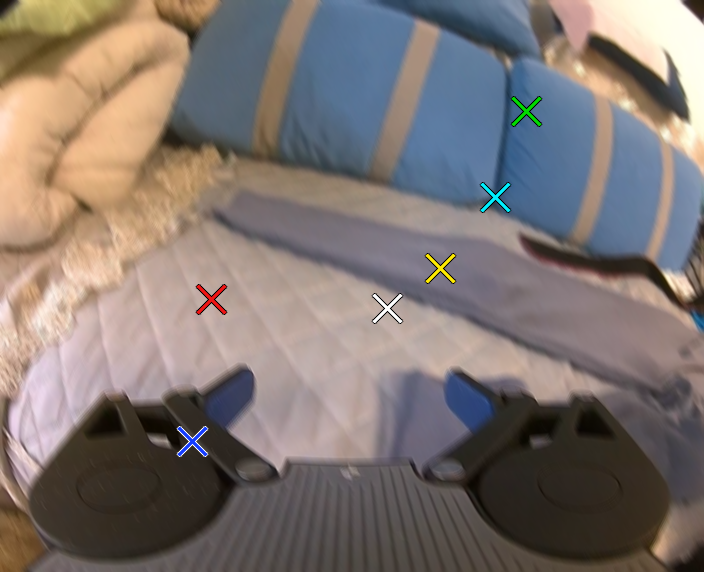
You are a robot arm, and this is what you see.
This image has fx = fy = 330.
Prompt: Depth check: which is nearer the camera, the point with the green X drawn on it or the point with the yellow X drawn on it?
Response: the point with the yellow X drawn on it

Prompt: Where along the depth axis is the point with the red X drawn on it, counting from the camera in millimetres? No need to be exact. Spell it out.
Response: two hundred seventy-three millimetres

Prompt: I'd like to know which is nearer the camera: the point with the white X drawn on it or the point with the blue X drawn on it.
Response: the point with the blue X drawn on it

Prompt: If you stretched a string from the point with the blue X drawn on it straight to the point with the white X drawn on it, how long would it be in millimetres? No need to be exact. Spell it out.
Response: two hundred fifty millimetres

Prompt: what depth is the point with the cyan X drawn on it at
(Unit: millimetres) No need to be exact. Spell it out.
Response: five hundred thirty-one millimetres

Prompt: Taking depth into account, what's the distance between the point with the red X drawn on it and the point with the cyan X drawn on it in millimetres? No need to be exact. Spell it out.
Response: four hundred ninety-seven millimetres

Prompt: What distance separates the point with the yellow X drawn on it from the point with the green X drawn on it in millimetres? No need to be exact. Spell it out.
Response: three hundred seventy-three millimetres

